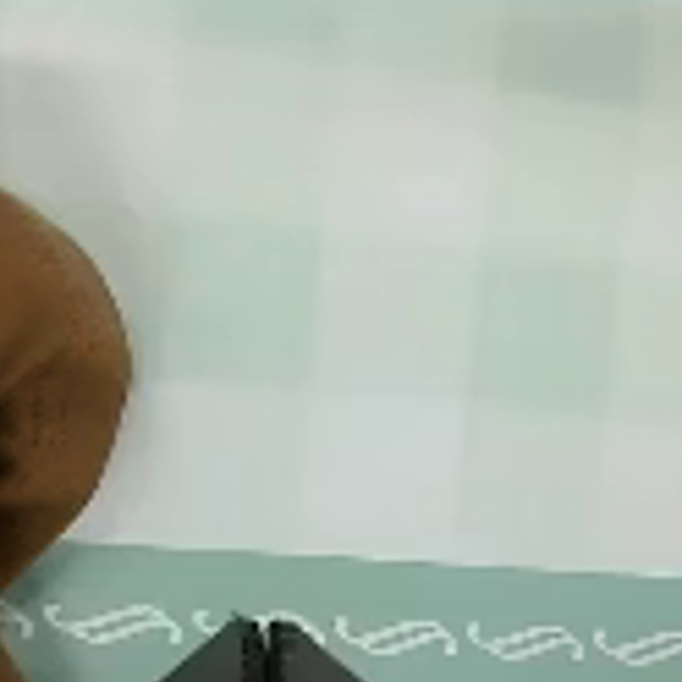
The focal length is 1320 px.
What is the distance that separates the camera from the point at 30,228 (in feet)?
0.929

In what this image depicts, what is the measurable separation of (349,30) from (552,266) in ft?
0.248

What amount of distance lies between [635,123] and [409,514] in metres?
0.113

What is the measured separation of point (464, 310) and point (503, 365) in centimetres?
1.7

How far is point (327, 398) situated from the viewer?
316 mm

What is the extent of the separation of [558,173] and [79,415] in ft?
0.434

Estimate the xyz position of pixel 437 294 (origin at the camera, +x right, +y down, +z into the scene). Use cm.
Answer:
(2.3, -1.1, 32.4)

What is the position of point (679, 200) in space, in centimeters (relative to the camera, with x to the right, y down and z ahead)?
(8.5, -3.5, 34.2)

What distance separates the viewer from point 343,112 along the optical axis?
32.0 cm

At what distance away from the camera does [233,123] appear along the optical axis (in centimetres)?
31.2

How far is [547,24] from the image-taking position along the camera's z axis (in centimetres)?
33.4

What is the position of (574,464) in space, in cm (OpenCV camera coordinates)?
(5.8, 3.1, 33.2)

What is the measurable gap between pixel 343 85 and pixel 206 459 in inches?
3.71

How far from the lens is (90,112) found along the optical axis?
0.303 m

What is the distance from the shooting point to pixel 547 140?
33.3 cm

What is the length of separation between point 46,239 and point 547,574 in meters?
0.147

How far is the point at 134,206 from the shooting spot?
0.305m

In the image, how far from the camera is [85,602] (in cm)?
29.8
